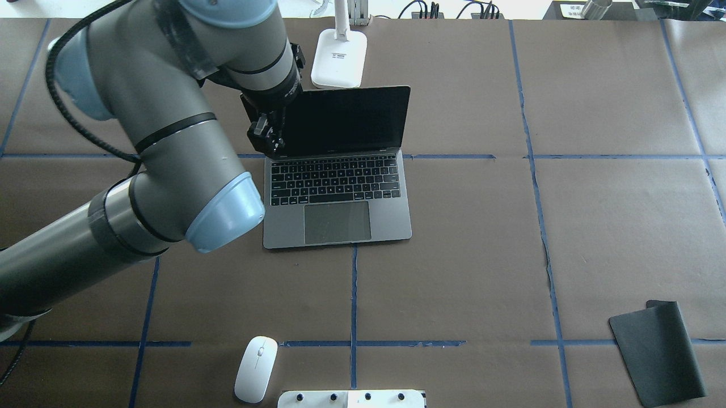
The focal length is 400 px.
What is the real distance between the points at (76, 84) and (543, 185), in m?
0.84
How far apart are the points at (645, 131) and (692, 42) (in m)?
0.33
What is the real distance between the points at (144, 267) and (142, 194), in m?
0.54
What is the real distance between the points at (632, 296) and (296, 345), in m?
0.67
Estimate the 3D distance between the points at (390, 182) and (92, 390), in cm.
68.5
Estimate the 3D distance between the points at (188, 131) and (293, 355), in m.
0.54
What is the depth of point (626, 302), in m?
0.79
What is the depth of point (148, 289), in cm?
78.9
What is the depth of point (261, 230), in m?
0.83
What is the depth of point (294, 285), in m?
0.79
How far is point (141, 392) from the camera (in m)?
0.72
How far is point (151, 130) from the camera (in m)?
0.33
